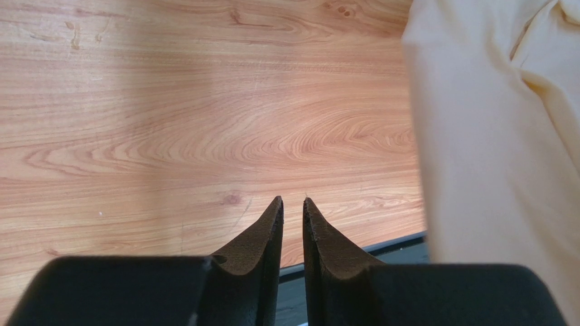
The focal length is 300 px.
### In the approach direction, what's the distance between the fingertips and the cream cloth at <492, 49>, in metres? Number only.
0.17

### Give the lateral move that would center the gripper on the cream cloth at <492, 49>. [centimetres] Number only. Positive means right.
18

